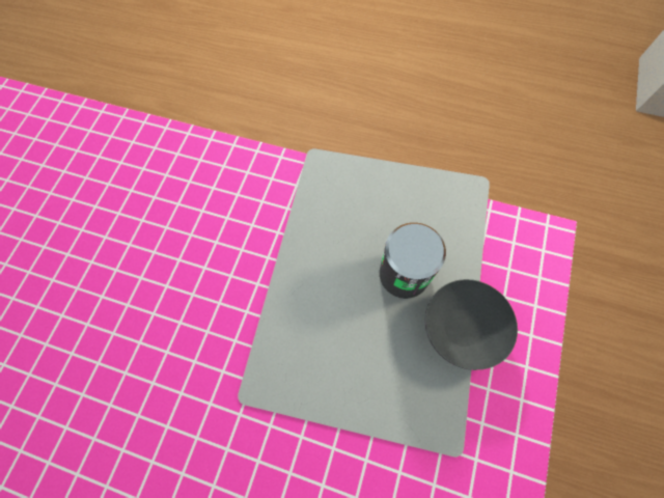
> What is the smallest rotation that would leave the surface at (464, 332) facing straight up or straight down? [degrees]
~0 deg
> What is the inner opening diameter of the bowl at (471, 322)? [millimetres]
~116 millimeters
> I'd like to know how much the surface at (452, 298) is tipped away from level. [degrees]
~35 deg
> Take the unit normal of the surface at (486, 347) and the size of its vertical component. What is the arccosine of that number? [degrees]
~31 deg
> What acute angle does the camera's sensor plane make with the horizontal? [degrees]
~21 deg
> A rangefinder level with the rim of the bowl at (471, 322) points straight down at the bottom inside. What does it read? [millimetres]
~40 millimeters
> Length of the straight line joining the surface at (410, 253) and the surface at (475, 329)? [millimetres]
~165 millimeters
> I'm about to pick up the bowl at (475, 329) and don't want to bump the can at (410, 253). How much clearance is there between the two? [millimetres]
~14 millimeters
